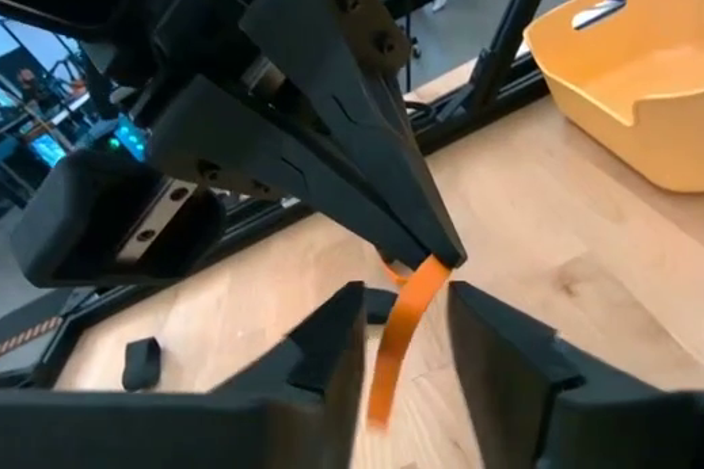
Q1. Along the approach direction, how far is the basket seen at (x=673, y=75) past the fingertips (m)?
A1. 0.276 m.

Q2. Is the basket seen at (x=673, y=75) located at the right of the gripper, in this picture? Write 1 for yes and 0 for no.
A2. 1

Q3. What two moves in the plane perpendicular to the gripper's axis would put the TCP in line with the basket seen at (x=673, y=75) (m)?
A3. Right: 0.232 m, then up: 0.053 m.

